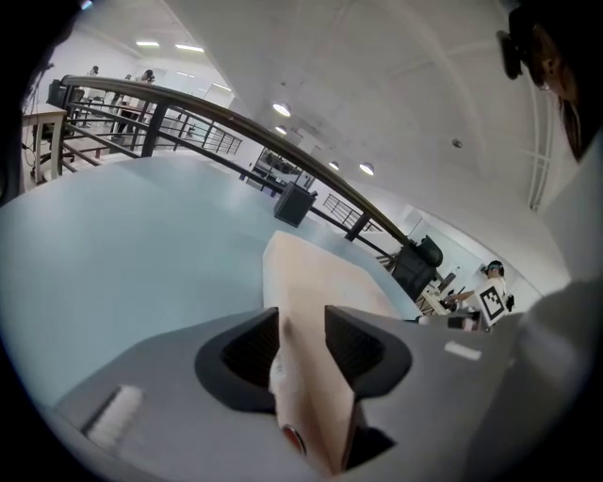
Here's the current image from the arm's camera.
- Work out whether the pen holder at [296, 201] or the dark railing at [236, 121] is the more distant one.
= dark railing
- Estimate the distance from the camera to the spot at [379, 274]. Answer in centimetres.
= 61
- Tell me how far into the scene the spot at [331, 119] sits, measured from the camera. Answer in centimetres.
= 384
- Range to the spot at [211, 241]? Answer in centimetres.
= 20
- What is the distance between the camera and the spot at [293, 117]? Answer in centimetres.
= 496
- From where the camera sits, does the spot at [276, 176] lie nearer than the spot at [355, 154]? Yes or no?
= no
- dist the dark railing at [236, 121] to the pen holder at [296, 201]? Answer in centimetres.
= 51
